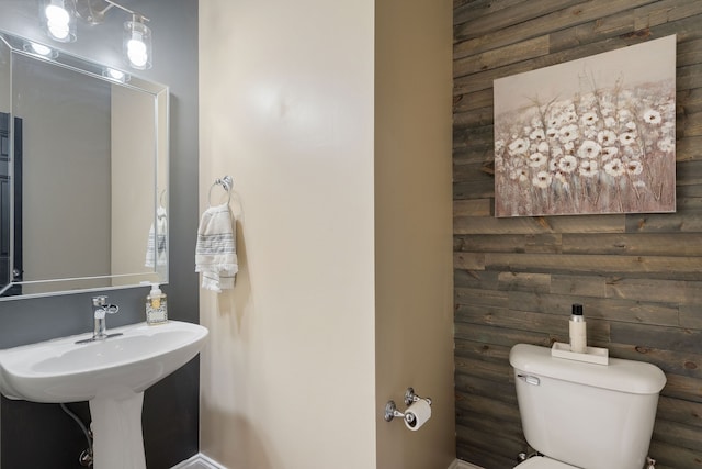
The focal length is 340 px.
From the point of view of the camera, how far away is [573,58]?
57.2 inches

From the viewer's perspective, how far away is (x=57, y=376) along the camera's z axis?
3.24 feet

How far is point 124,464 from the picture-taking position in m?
1.26

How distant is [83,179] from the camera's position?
143cm

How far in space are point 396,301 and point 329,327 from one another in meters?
0.27

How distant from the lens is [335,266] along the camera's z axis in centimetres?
128

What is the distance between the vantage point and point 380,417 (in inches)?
47.0

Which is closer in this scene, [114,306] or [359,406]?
[359,406]

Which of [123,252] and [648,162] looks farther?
[123,252]

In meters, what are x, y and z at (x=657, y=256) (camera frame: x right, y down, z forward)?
(1.16, 0.08, 1.30)

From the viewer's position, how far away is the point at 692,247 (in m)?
1.24

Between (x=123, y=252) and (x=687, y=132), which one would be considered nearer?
(x=687, y=132)

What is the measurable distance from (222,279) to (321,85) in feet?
3.12

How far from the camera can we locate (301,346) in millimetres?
1381

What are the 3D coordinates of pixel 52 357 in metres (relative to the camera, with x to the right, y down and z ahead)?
(-1.04, 0.43, 1.19)

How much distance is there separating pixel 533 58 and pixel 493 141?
386 mm

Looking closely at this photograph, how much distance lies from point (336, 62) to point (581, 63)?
1023 millimetres

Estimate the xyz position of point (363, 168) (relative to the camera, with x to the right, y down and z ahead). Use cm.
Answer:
(4, -23, 120)

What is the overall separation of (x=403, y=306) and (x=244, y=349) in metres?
0.79

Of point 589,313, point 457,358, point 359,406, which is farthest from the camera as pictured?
point 457,358

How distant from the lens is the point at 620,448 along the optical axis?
118cm

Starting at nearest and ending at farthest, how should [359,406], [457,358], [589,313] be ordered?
1. [359,406]
2. [589,313]
3. [457,358]

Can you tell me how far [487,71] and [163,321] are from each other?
1.93 metres
